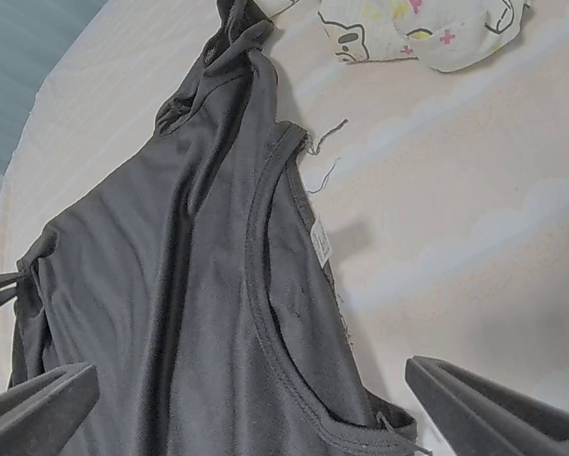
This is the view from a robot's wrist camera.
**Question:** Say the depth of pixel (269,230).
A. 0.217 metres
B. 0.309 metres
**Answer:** A. 0.217 metres

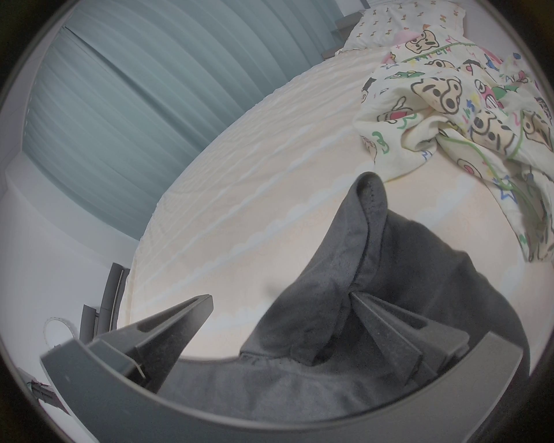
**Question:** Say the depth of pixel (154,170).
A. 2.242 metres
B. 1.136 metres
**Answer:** B. 1.136 metres

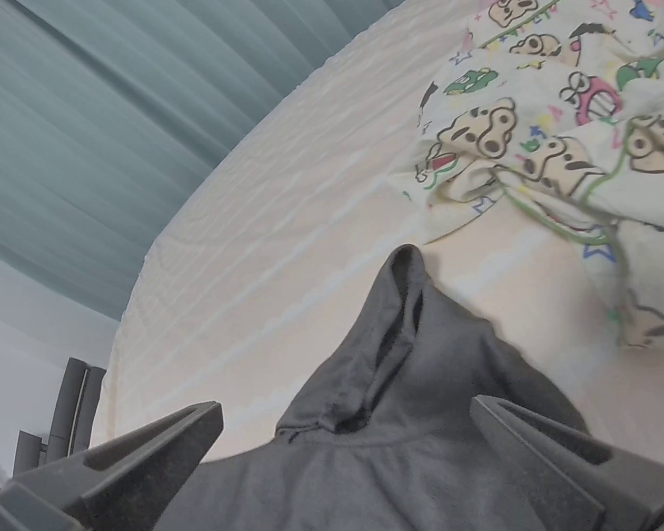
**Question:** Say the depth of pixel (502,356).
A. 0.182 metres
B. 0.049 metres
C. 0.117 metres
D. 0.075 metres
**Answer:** C. 0.117 metres

